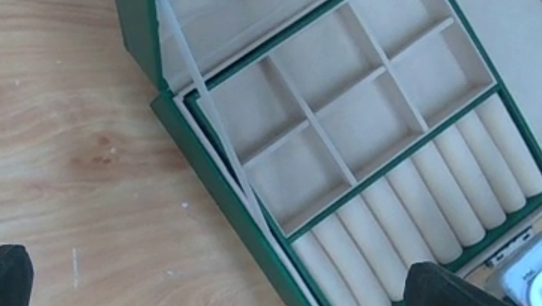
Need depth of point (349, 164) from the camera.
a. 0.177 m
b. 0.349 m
b.
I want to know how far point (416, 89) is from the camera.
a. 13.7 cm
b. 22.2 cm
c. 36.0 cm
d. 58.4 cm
c.
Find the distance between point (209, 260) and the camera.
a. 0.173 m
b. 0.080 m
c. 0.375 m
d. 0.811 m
c.
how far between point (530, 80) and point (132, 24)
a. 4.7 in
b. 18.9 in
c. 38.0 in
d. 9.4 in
d.
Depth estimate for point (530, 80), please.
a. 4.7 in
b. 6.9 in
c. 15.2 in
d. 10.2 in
c.
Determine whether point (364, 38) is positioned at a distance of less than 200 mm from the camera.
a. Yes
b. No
b.
